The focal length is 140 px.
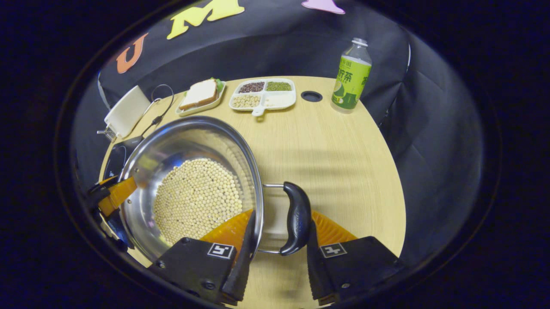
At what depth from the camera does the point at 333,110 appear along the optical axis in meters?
0.288

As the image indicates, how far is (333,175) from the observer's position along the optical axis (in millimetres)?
204

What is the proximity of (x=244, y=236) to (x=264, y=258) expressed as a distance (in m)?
0.108

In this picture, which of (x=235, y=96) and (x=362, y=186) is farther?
(x=235, y=96)

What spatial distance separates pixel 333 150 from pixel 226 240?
0.220 meters

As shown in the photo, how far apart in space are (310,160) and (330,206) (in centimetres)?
9.0

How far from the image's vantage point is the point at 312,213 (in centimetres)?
12.3

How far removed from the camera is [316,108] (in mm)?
292

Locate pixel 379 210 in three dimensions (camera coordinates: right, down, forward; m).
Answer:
(0.168, 0.097, 0.163)

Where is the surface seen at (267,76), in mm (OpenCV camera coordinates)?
(-38, -402, 497)

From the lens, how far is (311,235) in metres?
0.088

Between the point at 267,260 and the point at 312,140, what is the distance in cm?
23.6

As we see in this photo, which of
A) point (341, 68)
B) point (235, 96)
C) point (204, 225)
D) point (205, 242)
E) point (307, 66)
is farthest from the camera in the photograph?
point (307, 66)

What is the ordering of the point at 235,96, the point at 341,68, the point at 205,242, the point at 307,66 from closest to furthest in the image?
the point at 205,242, the point at 341,68, the point at 235,96, the point at 307,66

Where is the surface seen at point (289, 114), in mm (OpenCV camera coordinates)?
(30, -106, 284)

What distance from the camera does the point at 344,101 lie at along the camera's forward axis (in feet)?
0.811

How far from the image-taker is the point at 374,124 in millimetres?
260

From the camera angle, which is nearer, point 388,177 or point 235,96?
point 388,177

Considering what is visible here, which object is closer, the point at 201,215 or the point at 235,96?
the point at 201,215

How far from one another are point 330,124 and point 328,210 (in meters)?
0.192

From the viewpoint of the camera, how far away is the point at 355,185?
191 millimetres

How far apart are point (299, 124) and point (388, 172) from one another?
0.211 m

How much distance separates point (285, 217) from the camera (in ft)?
0.576
